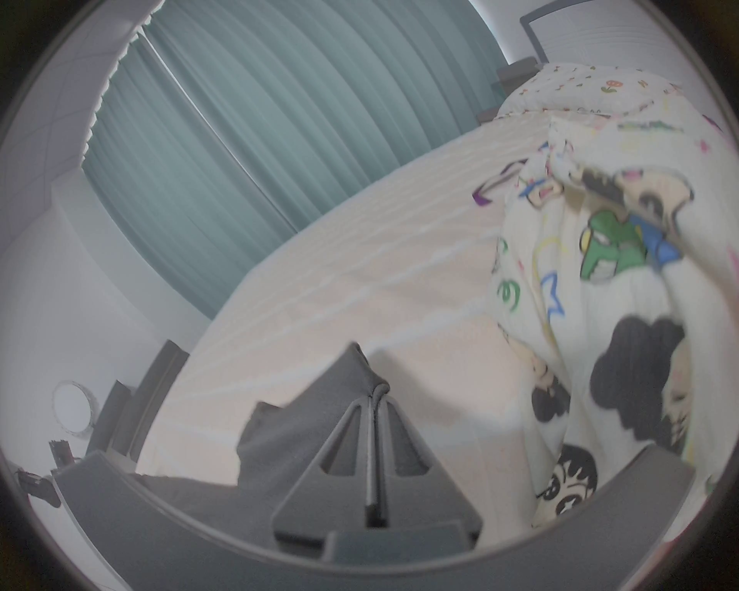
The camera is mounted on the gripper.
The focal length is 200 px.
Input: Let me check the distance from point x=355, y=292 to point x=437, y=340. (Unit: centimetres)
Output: 12.3 centimetres
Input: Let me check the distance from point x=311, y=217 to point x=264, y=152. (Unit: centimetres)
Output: 51.2 centimetres
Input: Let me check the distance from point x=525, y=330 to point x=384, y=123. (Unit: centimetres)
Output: 126.0 centimetres
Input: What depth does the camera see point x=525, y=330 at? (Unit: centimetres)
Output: 7.6 centimetres
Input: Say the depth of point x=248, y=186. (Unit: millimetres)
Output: 1090 millimetres
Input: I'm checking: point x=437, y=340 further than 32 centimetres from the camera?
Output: Nope
